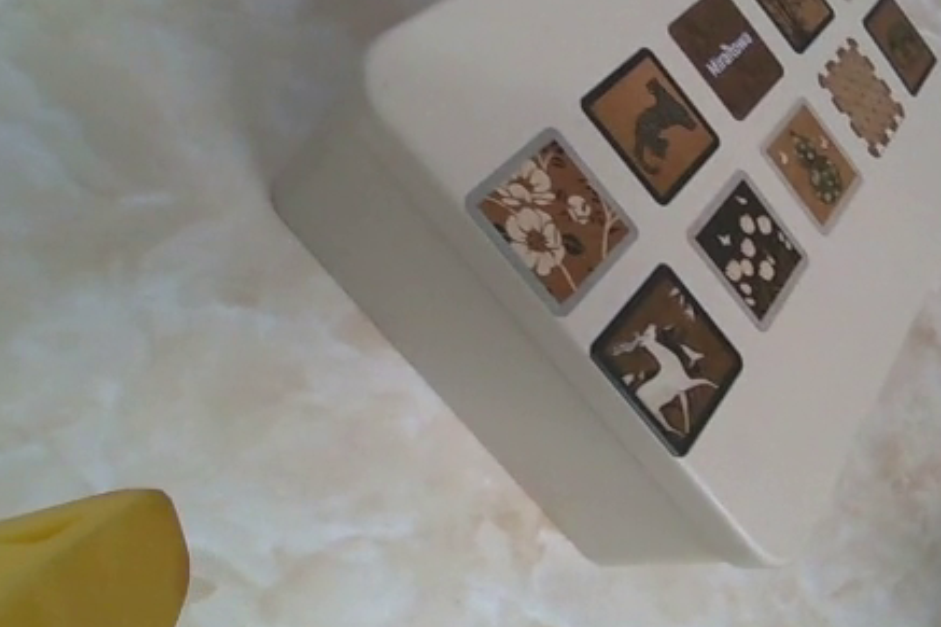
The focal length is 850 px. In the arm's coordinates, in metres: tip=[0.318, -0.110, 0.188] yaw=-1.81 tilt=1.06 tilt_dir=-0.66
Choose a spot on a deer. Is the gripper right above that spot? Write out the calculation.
Deer: at (666, 360)
Where the gripper would land: (207, 598)
Error right in the picture ≈ 0.083 m
Error up in the picture ≈ 0.059 m
Picture right, in the arm's axes = (cos(yaw), sin(yaw)) = (cos(-1.81), sin(-1.81)) = (-0.237, -0.972)
Picture up, in the arm's axes = (-sin(yaw), cos(yaw)) = (0.972, -0.237)
Move = error right · picture right + error up · picture up = 0.083 · (-0.237, -0.972) + 0.059 · (0.972, -0.237) = (0.038, -0.095) m
Target = tip + move = (0.318, -0.110) + (0.038, -0.095) = (0.356, -0.205) m
Length of the move = √(0.038² + (-0.095)²) = 0.102 m
Lined up (within 0.02 m)? 0.102 ≥ 0.02, so no
